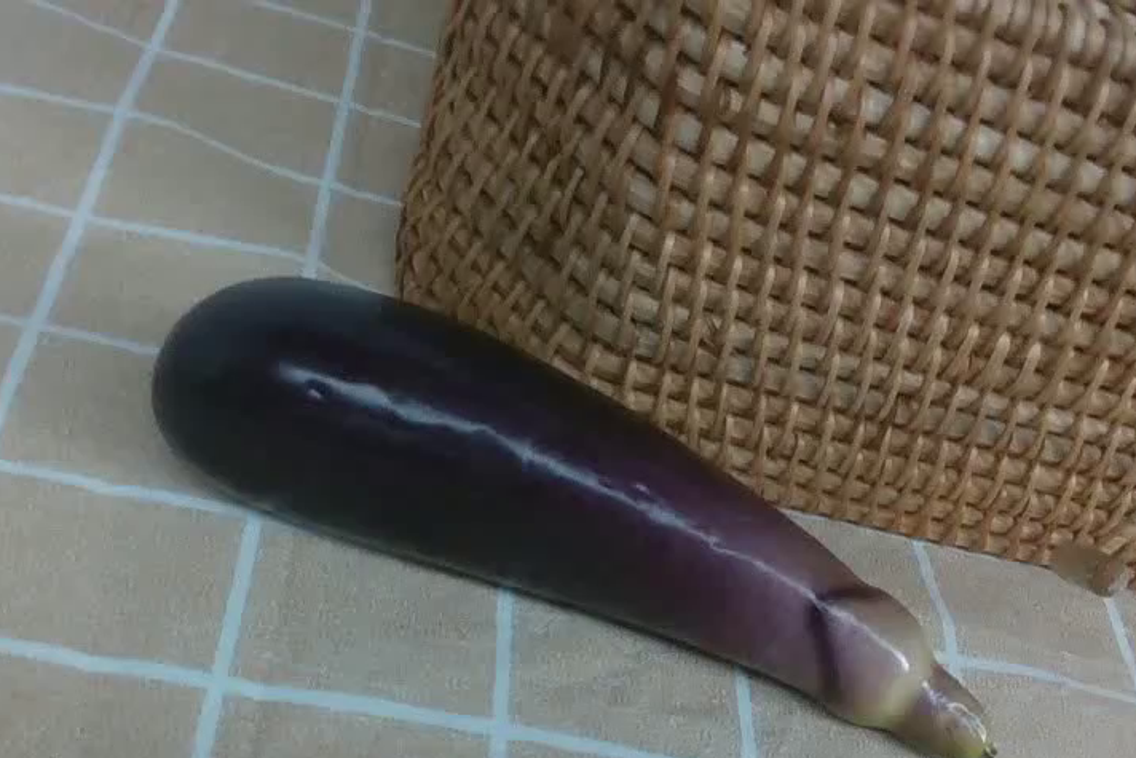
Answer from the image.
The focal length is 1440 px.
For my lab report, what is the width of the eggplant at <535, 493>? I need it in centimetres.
About 3.8 centimetres.

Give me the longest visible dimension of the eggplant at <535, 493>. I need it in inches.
About 5.8 inches.

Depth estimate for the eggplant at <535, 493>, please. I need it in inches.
About 9.8 inches.

